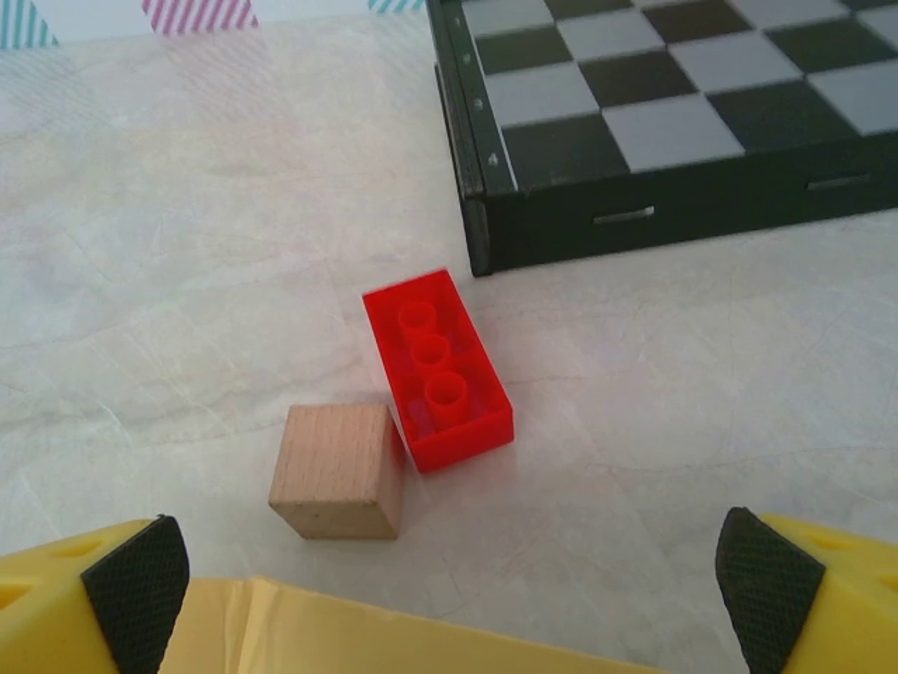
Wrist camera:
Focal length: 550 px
- need width of the wooden cube
(Unit: centimeters) No need to be exact.
- My estimate is 4 cm.
- which is nearer, the black-and-grey checkerboard or the red block
- The red block.
- Tell me the distance between the black-and-grey checkerboard @ (674, 113) and the red block @ (438, 368). (Unit: centimeters) No need to be exact.
- About 14 cm apart.
